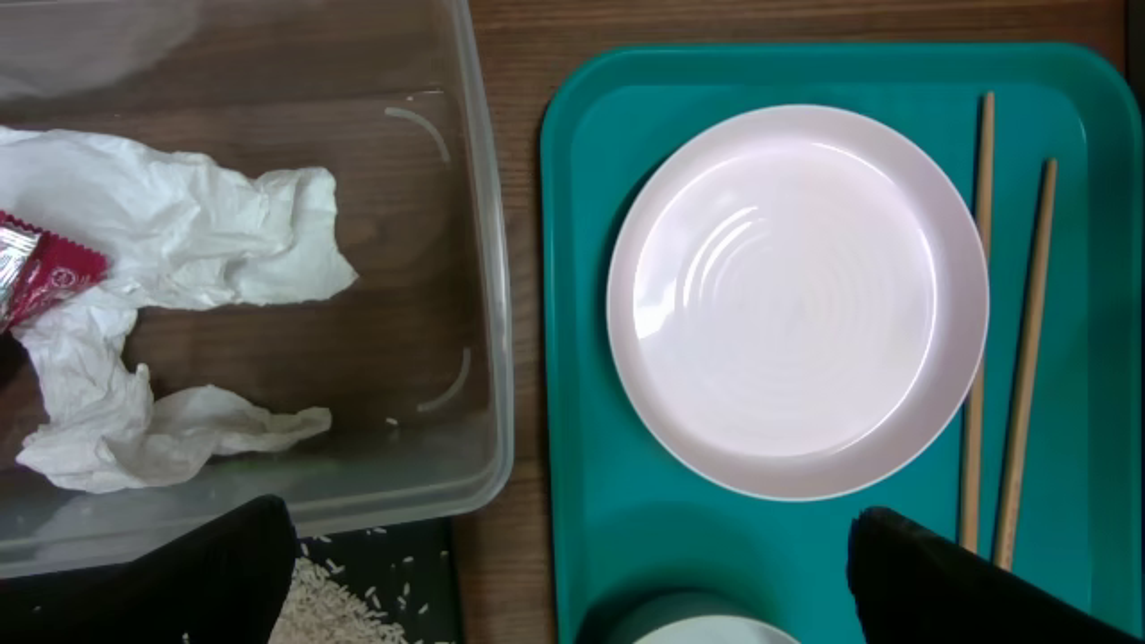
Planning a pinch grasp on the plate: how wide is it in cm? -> 19.0 cm
